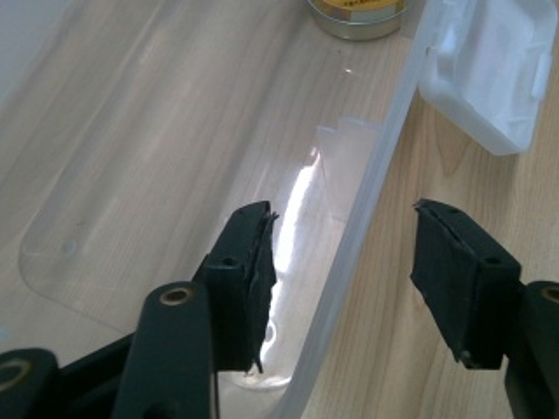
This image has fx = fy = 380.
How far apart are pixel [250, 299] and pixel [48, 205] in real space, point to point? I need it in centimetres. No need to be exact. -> Close to 20 cm.
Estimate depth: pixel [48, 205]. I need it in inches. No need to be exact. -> It's about 9 in away.
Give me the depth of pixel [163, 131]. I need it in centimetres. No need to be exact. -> 23 cm, roughly.
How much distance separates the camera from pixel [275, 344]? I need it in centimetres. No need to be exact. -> Somewhere near 18 cm.
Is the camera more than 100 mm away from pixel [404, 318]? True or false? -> true
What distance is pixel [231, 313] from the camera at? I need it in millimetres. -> Depth: 76 mm.
